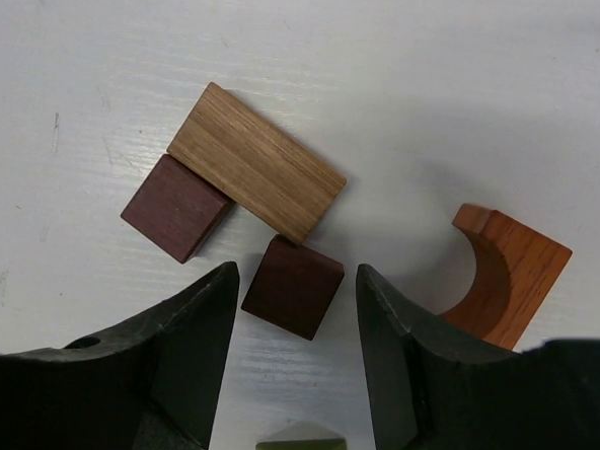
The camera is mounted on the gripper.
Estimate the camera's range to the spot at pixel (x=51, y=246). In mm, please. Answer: Around 165 millimetres.
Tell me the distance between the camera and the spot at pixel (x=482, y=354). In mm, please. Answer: Around 67 millimetres.
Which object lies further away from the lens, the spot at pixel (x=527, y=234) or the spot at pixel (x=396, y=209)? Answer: The spot at pixel (x=396, y=209).
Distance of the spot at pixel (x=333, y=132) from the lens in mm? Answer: Around 152 millimetres.
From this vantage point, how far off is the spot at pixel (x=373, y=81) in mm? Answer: Around 149 millimetres.
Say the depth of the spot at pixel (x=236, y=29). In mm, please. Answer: Around 150 millimetres.
